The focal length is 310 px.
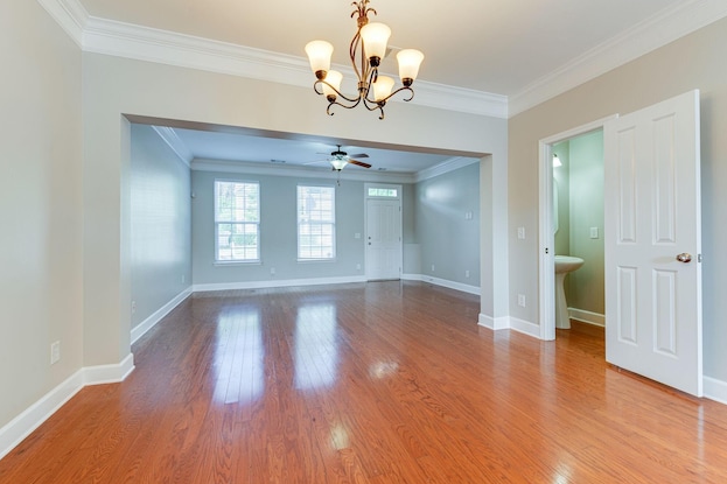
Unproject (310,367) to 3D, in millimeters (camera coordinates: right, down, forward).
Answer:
(-435, 1042, 2594)

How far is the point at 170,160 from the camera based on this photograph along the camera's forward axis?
4.65 meters

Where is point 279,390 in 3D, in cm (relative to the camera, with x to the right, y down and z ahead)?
(-59, 105, 222)

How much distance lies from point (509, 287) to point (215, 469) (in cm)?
338

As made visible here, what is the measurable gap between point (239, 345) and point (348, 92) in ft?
8.94

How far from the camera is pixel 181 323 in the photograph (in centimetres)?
394

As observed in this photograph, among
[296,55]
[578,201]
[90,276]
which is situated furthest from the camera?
[578,201]

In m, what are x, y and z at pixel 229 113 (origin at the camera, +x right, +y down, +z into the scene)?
(-1.15, -1.10, 2.67)

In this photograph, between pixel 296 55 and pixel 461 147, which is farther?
pixel 461 147

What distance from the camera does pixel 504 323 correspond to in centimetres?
373

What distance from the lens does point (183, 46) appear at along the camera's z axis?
252cm

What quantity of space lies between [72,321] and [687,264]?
13.8 ft

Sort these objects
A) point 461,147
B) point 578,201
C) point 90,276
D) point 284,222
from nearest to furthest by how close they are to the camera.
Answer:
point 90,276, point 461,147, point 578,201, point 284,222

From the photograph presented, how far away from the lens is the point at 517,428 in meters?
1.76

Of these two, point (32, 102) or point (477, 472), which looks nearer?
point (477, 472)

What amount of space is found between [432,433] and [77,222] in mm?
2746

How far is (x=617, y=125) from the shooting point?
2.54 meters

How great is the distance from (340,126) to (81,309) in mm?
2544

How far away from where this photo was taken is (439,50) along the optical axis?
8.79ft

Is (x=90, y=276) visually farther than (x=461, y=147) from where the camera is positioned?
No

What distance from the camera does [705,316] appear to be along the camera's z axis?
2.13 metres

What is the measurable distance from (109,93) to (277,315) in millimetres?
3008

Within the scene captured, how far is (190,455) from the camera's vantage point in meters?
1.54
